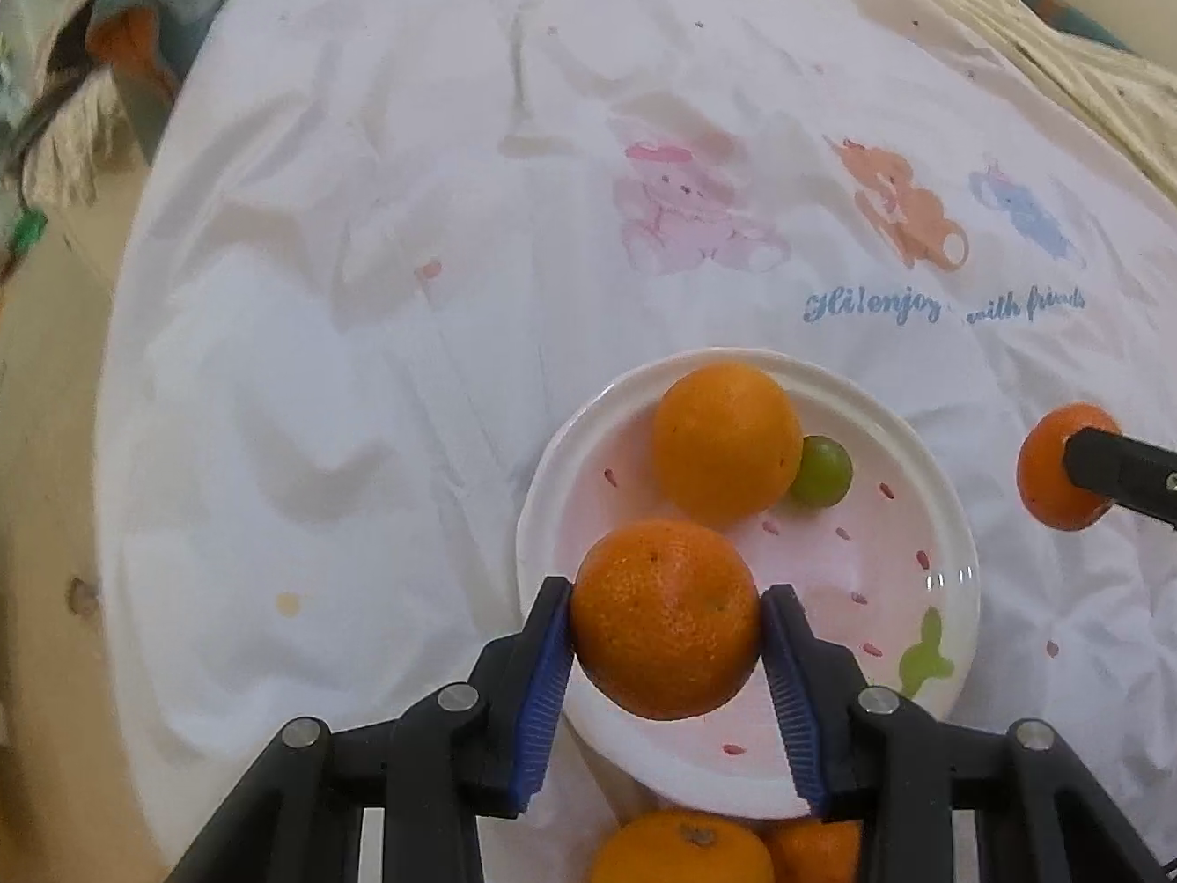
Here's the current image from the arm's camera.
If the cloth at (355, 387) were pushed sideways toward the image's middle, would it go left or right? right
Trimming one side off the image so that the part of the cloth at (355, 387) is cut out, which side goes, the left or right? left
